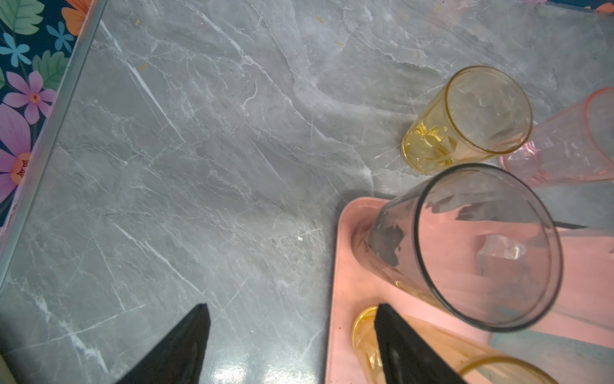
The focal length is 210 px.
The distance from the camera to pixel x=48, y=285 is 9 in.
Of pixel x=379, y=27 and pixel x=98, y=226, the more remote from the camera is pixel x=379, y=27.
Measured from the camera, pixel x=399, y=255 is 5 in away.
